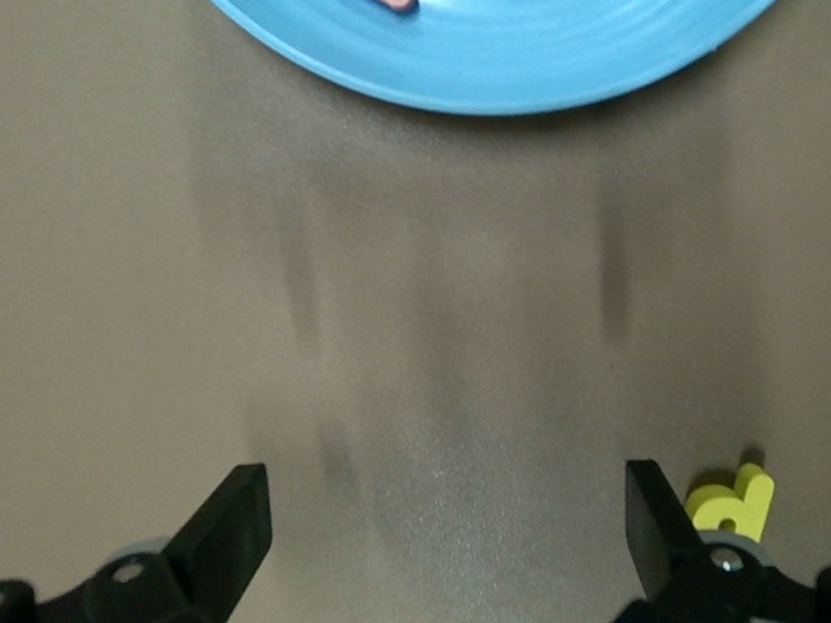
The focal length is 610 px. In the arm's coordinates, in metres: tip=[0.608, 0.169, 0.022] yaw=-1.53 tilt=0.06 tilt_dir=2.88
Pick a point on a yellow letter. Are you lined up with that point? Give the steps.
Yellow letter: pixel (733, 503)
Going straight down, the gripper lands at: (454, 422)
Gap right in the picture ≈ 0.088 m
Gap up in the picture ≈ -0.025 m
Picture right, in the arm's axes = (cos(yaw), sin(yaw)) = (cos(-1.53), sin(-1.53)) = (0.041, -0.999)
Picture up, in the arm's axes = (-sin(yaw), cos(yaw)) = (0.999, 0.041)
Move = gap right × picture right + gap up × picture up = 0.088 × (0.041, -0.999) + (-0.025) × (0.999, 0.041) = (-0.021, -0.089) m
New position = tip + move = (0.608, 0.169) + (-0.021, -0.089) = (0.587, 0.080) m
Distance to move = √((-0.021)² + (-0.089)²) = 0.091 m
Lined up (within 0.02 m)? 0.091 ≥ 0.02, so no
